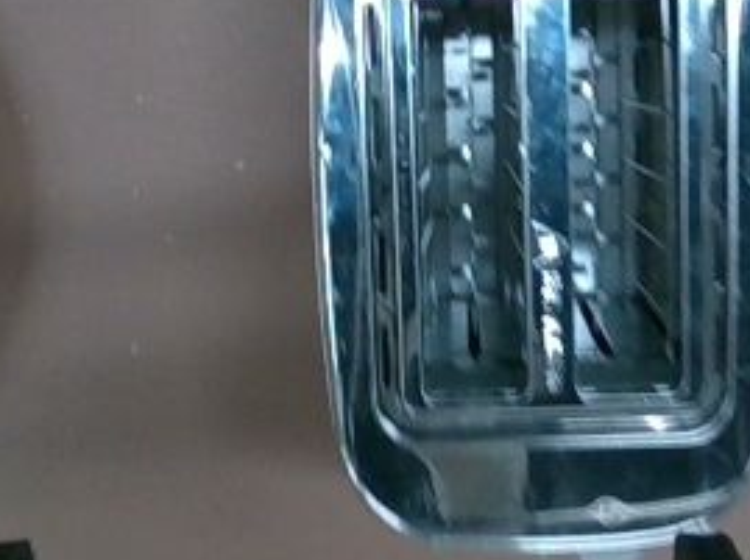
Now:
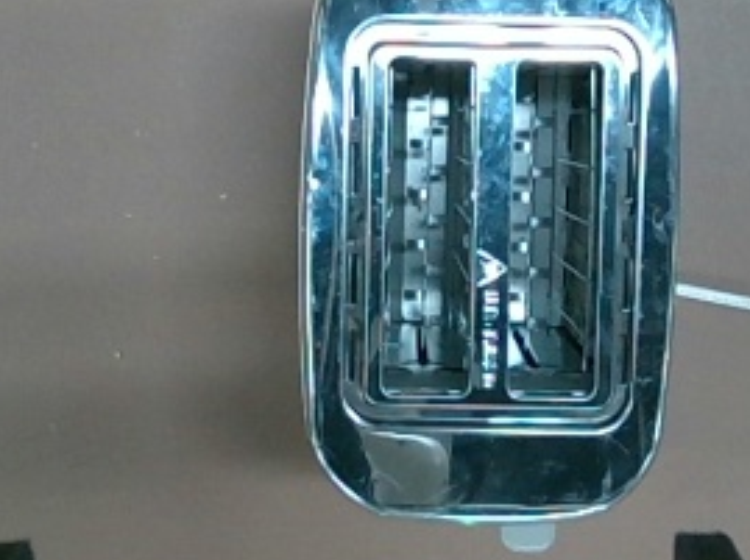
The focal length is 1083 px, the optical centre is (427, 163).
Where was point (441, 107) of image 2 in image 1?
[483, 47]
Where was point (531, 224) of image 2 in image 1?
[595, 180]
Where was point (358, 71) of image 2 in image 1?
[372, 9]
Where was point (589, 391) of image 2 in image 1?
[677, 383]
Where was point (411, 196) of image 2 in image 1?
[453, 154]
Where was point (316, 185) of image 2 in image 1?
[329, 153]
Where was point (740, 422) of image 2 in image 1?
out of view
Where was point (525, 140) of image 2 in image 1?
[584, 81]
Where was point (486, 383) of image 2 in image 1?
[550, 384]
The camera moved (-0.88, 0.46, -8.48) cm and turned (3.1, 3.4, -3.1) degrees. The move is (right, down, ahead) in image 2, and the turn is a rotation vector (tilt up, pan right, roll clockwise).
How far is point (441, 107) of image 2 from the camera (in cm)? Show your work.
Match in image 1: (483, 47)
Lens distortion: small
Without the rotation = (483, 47) rotated by (-3.1, -3.4, 3.1) degrees = (423, 108)
Parallax in x = 423 - 441 = -18 px
Pixels from centre = 423 - 427 = -4 px
Depth = (focal length * move right - pixels from centre * move ahead) / parallax = (1083 * (-0.88) - (-4) * (-8.48)) / (-18) = (-953.04 - 33.92) / (-18) = -986.96 / (-18) = 54.8 cm
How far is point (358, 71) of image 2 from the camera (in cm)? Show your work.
Match in image 1: (372, 9)
Lens distortion: small
Without the rotation = (372, 9) rotated by (-3.1, -3.4, 3.1) degrees = (315, 63)
Parallax in x = 315 - 358 = -43 px
Pixels from centre = 315 - 427 = -112 px
Depth = (focal length * move right - pixels from centre * move ahead) / parallax = (1083 * (-0.88) - (-112) * (-8.48)) / (-43) = (-953.04 - 949.76) / (-43) = -1902.8 / (-43) = 44.3 cm
